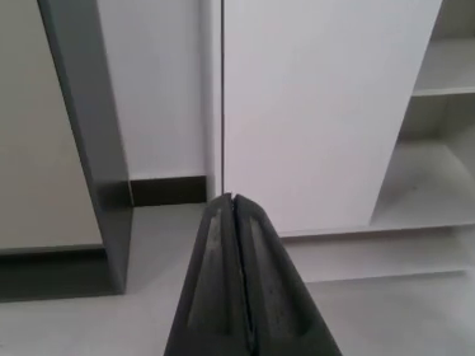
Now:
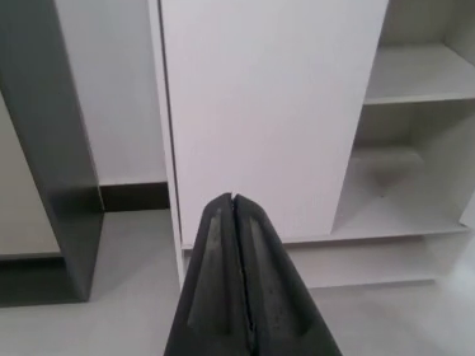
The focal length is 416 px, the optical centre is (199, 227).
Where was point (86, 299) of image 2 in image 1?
[123, 291]
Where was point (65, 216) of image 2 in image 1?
[107, 210]
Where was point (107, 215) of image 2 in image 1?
[136, 210]
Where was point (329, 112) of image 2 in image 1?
[376, 104]
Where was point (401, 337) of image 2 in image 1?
[437, 327]
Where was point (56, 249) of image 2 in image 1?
[98, 241]
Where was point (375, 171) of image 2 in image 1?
[407, 163]
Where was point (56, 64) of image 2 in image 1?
[98, 59]
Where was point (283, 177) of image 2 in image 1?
[327, 169]
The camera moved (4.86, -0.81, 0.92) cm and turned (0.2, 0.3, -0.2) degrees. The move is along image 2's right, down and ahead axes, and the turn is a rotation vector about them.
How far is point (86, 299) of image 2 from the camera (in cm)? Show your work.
In image 1: (123, 291)
Lens distortion: small
Without the rotation = (123, 291) rotated by (-0.2, -0.3, 0.2) degrees = (120, 292)
Disparity in x = 120 - 86 = 34 px
Pixels from centre = 120 - 199 = -79 px
Depth = (focal length * move right - pixels from centre * move ahead) / disparity = (416 * 4.86 - (-79) * 0.92) / 34 = (2021.76 - (-72.68)) / 34 = 2094.44 / 34 = 61.6 cm
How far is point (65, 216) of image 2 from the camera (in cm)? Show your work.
In image 1: (107, 210)
Lens distortion: small
Without the rotation = (107, 210) rotated by (-0.2, -0.3, 0.2) degrees = (105, 211)
Disparity in x = 105 - 65 = 40 px
Pixels from centre = 105 - 199 = -94 px
Depth = (focal length * move right - pixels from centre * move ahead) / disparity = (416 * 4.86 - (-94) * 0.92) / 40 = (2021.76 - (-86.48)) / 40 = 2108.24 / 40 = 52.7 cm
